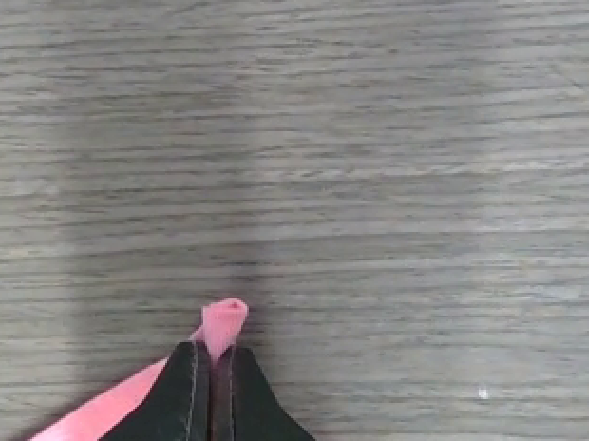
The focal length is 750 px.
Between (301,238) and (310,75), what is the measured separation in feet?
0.101

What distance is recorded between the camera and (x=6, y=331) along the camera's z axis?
5.78 inches

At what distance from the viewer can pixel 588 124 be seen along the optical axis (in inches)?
5.71

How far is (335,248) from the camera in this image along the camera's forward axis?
147mm

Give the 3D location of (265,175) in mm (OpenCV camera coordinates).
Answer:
(-6, -8, 144)

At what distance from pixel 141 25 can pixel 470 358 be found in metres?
0.091

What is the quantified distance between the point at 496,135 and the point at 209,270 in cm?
6.0

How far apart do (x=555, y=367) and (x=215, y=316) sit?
6.9 cm

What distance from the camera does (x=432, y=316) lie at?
0.491 feet

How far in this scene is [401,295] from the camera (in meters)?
0.149

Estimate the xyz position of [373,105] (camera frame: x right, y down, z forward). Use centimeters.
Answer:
(1.4, -2.1, 14.3)

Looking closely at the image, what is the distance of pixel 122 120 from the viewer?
5.56 inches

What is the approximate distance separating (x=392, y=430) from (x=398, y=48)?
2.98 inches

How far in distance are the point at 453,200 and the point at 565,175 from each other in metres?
0.021

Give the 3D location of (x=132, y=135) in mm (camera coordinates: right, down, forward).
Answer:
(-31, -16, 142)

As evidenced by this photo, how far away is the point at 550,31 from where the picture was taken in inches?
5.59

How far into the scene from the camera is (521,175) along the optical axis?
146mm

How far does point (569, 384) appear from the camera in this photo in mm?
153
